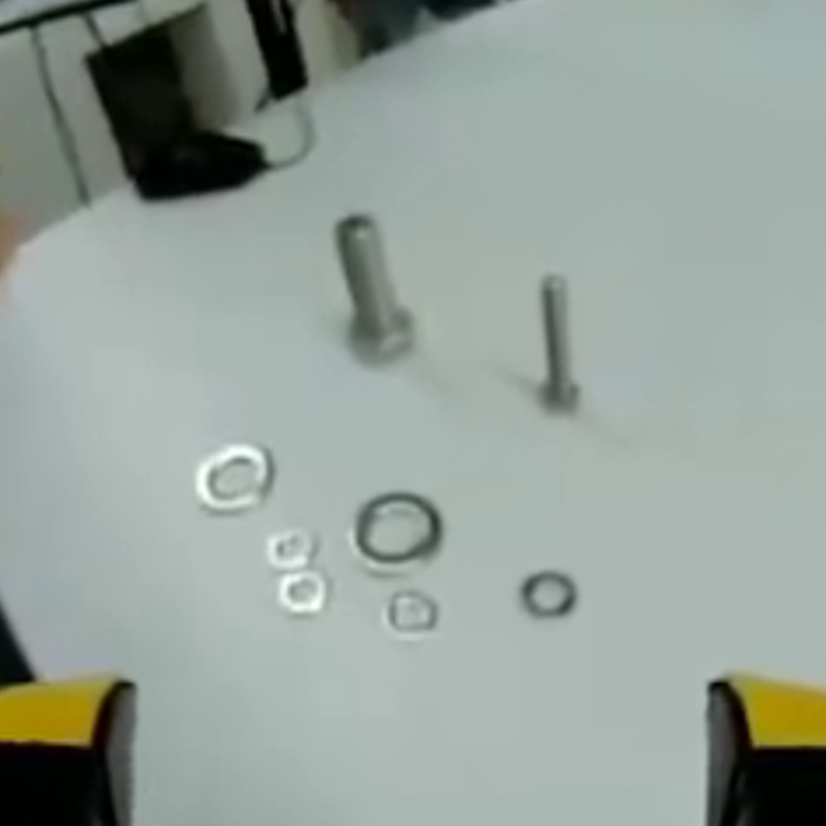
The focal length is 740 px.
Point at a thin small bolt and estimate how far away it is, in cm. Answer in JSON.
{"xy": [561, 390], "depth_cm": 29.9}
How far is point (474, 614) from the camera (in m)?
0.239
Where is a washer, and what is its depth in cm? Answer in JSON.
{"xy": [400, 523], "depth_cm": 27.6}
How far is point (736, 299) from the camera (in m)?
0.332
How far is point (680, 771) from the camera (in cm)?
18.1
